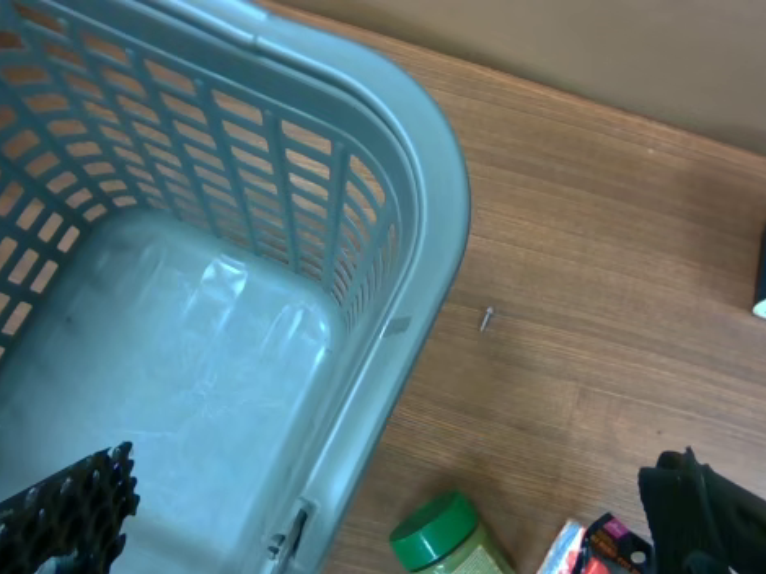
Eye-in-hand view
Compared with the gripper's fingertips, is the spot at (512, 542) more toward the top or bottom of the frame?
Bottom
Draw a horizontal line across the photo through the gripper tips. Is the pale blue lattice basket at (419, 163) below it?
No
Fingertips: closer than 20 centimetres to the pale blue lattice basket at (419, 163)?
Yes
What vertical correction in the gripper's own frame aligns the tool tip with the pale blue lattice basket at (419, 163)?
Up by 3.1 centimetres
